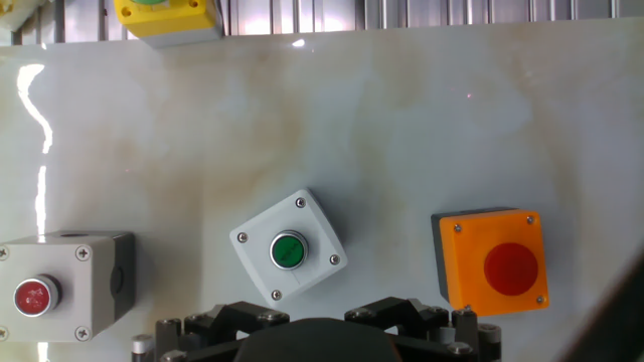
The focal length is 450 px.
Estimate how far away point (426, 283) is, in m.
0.423
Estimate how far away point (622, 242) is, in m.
0.428
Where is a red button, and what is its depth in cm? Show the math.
Location: (510, 260)
Edges: (485, 269), (537, 269)
Apparent size = 537 - 485 = 52 px
True size: about 3.9 cm
Depth = focal length * true size / apparent size = 450 * 3.9 / 52 = 33.8 cm
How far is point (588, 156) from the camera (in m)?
0.428
